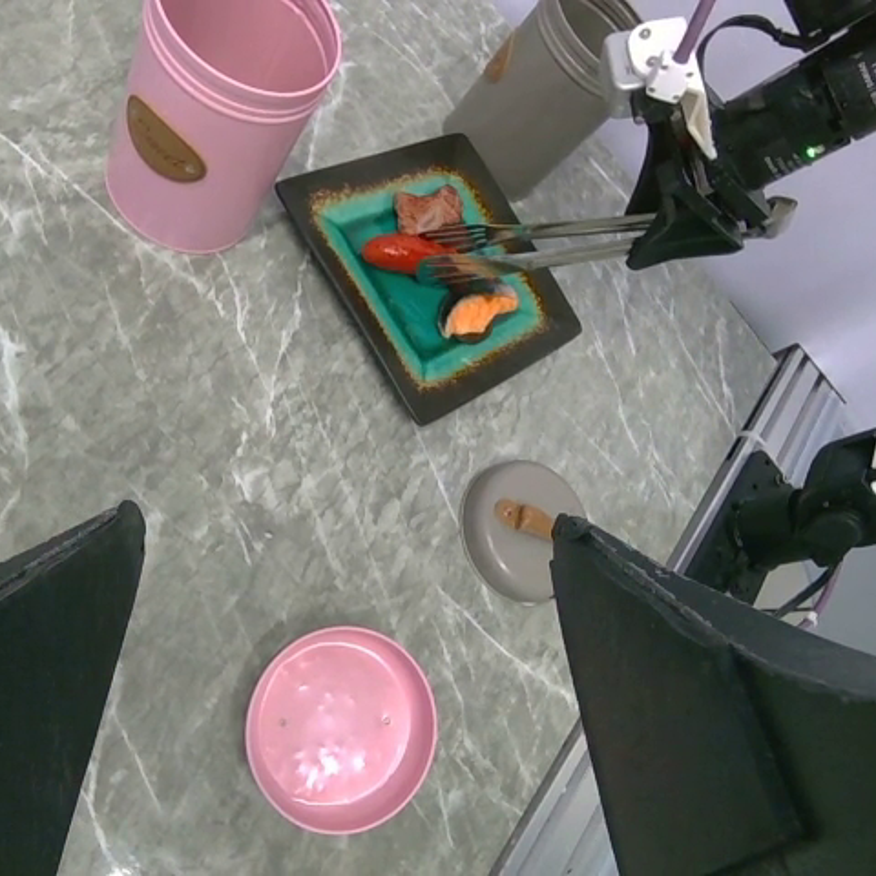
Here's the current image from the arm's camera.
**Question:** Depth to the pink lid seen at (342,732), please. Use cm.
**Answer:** 42.6 cm, roughly.

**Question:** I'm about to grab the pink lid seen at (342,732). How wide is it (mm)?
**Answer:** It measures about 113 mm.

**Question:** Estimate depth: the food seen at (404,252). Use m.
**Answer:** I'd say 0.542 m.

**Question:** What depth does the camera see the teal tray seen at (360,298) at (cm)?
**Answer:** 52.5 cm or so.

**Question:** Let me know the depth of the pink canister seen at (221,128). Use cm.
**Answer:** Its depth is about 38.2 cm.

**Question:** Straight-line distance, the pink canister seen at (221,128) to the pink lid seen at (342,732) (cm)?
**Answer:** It comes to 35.1 cm.

